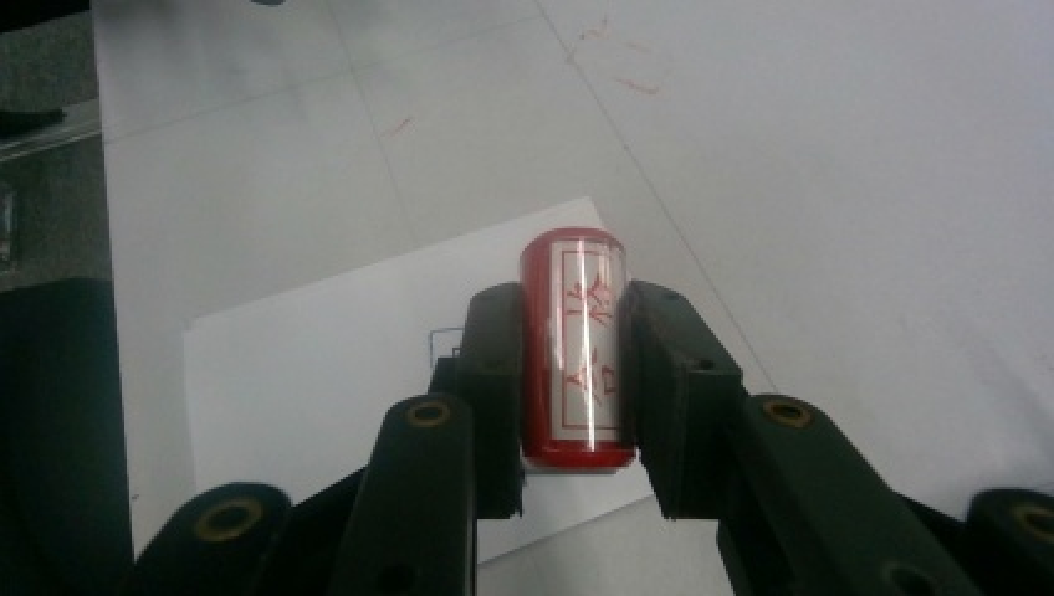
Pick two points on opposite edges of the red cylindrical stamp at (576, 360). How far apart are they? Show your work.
Actual size ≈ 4.2 cm
Endpoints: (575, 229), (578, 470)
Apparent size = √((578 − 575)² + (470 − 229)²) = 241 px
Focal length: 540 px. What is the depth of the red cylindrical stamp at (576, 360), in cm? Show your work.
Depth = focal length × actual size ÷ apparent size = 540 × 4.2 ÷ 241 = 9.4 cm
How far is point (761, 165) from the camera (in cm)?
21.2
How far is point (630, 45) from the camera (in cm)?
24.2
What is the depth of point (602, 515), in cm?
15.8
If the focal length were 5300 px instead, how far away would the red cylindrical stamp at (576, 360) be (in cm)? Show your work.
Depth = focal length × actual size ÷ apparent size = 5300 × 4.2 ÷ 241 = 92.4 cm
